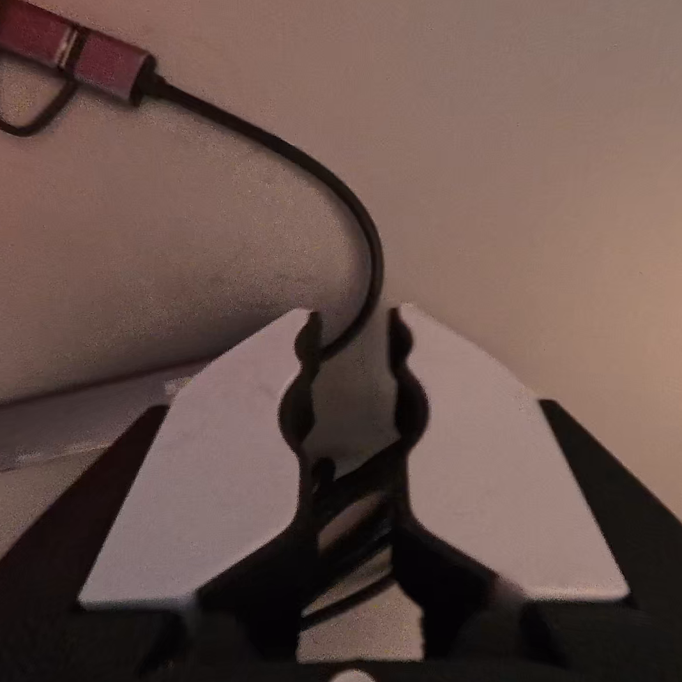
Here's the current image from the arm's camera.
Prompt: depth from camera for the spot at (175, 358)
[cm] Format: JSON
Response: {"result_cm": 17.2}

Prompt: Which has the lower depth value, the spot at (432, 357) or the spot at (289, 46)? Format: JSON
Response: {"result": "spot at (432, 357)"}

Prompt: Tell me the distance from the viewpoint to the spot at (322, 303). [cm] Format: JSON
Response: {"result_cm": 16.2}

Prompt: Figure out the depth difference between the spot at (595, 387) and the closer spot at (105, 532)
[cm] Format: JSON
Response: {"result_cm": 8.1}

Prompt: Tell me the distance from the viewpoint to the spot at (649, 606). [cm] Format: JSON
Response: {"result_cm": 6.0}

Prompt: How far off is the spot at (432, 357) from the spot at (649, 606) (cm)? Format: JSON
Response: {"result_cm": 5.7}

